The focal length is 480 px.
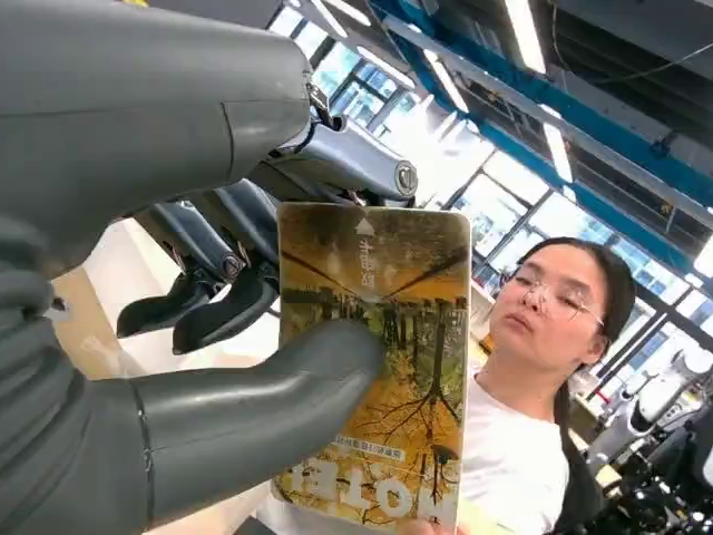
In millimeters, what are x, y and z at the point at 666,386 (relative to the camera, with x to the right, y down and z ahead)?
(1028, 394, 1518)

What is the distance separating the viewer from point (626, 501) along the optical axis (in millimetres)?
1517

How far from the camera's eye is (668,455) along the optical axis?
4.992 ft

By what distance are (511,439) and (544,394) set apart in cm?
9.9

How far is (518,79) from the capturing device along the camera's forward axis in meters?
4.13

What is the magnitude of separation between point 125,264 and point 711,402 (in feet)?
5.69

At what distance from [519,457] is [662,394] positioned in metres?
1.20

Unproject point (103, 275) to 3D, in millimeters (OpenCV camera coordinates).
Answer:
(-348, 12, 672)

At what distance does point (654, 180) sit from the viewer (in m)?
3.57

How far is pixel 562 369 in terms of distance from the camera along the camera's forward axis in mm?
691

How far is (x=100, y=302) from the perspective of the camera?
0.67 metres

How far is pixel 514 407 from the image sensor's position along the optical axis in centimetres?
71.6

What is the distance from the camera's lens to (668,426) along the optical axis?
1570mm

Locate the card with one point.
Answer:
(414, 385)
